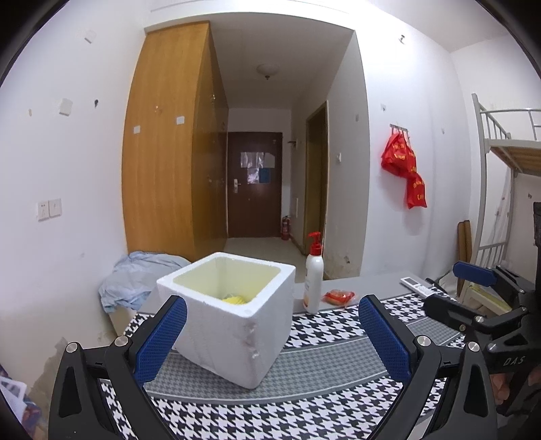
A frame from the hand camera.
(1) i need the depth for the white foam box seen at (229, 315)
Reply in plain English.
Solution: By my estimate, the white foam box seen at (229, 315) is 0.23 m from the camera.
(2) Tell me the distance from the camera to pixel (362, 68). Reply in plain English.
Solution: Pixel (362, 68) appears at a camera distance of 1.15 m.
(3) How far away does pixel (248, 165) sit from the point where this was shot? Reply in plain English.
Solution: Looking through the camera, pixel (248, 165) is about 3.76 m away.
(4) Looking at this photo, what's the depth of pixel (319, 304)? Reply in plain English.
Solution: The distance between the camera and pixel (319, 304) comes out to 0.48 m.
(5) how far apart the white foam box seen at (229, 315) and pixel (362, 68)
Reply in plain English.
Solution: The estimated distance from pixel (362, 68) to the white foam box seen at (229, 315) is 1.87 m.
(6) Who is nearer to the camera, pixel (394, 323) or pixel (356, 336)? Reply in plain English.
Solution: Between pixel (394, 323) and pixel (356, 336), the lens is nearest to pixel (394, 323).
